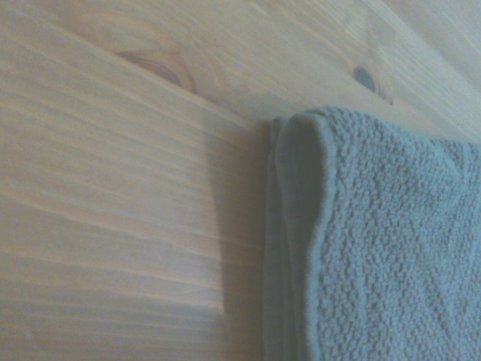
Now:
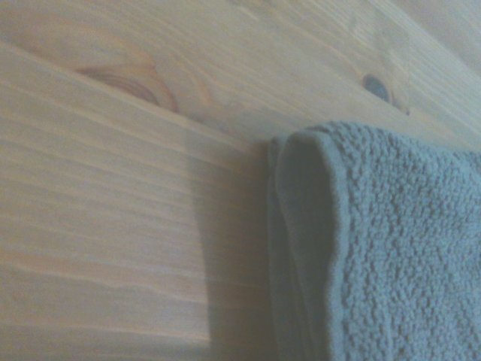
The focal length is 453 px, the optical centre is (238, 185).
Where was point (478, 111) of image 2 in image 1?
[453, 104]
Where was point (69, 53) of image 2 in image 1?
[110, 39]
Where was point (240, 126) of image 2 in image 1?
[247, 108]
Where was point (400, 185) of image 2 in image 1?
[382, 164]
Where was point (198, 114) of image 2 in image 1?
[213, 96]
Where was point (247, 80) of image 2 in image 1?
[255, 68]
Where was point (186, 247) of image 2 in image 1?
[200, 209]
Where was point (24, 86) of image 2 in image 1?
[75, 66]
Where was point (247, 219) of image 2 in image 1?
[250, 189]
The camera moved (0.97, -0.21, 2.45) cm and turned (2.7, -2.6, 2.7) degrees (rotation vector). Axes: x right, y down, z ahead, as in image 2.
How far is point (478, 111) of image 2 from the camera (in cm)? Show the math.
Same point in image 1: (453, 104)
Lens distortion: small
Without the rotation = (453, 104) rotated by (-2.7, 2.6, -2.7) degrees = (473, 114)
Shift in x = 473 - 478 = -5 px, too small to triangulate
Depth by eye ~ 28.4 cm
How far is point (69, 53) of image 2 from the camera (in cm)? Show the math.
Same point in image 1: (110, 39)
Lens distortion: small
Without the rotation = (110, 39) rotated by (-2.7, 2.6, -2.7) degrees = (127, 69)
Shift in x = 127 - 69 = 58 px
Pixels from centre = 127 - 238 = -111 px
Depth = (focal length * move right - pixels from centre * move ahead) / shift = (453 * 0.97 - (-111) * 2.45) / 58 = (439.41 - (-271.95)) / 58 = 711.36 / 58 = 12.3 cm
